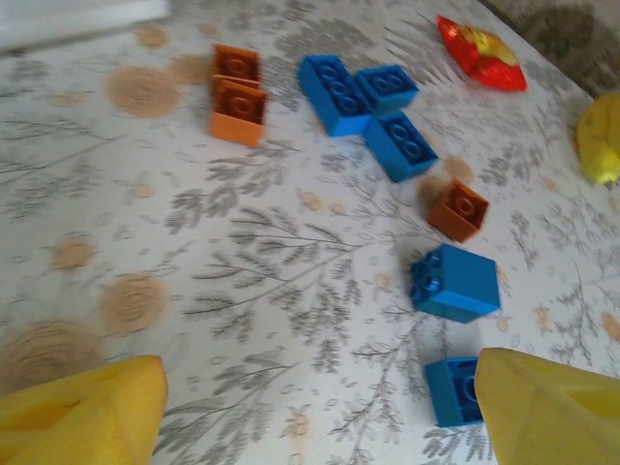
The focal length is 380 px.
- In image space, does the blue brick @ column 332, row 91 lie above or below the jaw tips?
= above
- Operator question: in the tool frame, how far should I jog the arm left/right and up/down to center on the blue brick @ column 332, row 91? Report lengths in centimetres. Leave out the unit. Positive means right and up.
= [+1.1, +4.5]
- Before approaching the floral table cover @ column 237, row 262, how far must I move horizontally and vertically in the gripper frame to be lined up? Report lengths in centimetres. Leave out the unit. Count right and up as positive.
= [-4.4, -3.3]
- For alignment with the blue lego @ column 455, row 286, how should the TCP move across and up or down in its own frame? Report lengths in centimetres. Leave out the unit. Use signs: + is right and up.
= [+7.7, -4.6]
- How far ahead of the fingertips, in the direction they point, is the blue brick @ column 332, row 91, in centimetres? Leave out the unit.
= 22.2
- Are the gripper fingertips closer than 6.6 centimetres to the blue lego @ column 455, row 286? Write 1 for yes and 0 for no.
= 0
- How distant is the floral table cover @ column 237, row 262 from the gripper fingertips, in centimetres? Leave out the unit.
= 12.3
